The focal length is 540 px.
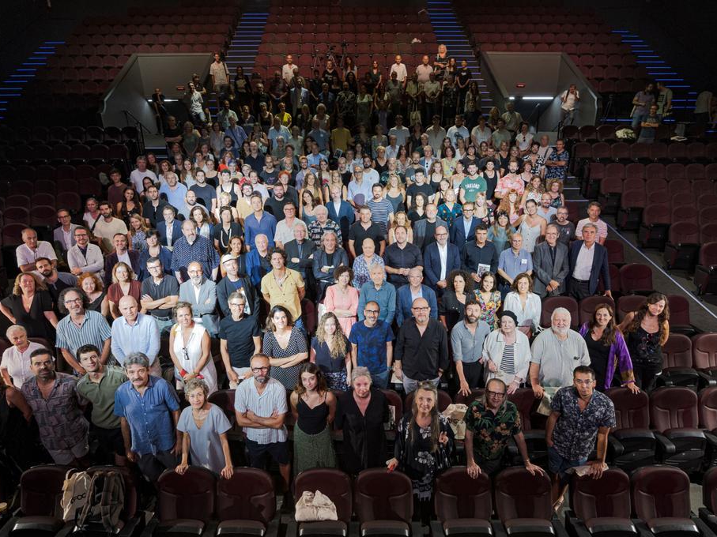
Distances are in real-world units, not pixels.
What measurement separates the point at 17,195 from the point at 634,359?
8879mm

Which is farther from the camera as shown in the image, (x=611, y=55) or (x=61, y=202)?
(x=611, y=55)

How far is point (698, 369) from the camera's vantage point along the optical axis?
203 inches

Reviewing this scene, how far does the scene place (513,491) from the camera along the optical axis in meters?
3.69

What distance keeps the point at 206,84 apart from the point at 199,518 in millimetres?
10752

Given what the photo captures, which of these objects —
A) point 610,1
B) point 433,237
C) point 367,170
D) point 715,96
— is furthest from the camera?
point 610,1

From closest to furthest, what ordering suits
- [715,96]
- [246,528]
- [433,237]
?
[246,528]
[433,237]
[715,96]

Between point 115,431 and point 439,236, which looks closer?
point 115,431

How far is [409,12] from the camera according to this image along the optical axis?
1598 cm

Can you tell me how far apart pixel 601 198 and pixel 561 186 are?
280 centimetres

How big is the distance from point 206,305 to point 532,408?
3.06 meters

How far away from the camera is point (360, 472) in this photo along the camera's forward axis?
3679mm

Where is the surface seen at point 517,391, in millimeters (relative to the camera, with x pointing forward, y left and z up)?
(4372, -1281, -993)

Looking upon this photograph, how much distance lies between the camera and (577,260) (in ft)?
19.3

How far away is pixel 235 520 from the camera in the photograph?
3379mm

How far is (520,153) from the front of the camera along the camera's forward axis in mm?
8793

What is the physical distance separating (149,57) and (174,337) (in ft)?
39.8

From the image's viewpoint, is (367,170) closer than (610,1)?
Yes

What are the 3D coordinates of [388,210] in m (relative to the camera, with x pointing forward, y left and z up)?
(6.80, -0.38, 0.73)

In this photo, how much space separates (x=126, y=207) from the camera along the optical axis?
7.24 meters

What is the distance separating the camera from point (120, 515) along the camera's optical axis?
11.4 ft

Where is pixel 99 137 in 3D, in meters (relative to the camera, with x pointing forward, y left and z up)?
(11.20, 5.45, 2.75)

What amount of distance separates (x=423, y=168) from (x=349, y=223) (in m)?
1.57
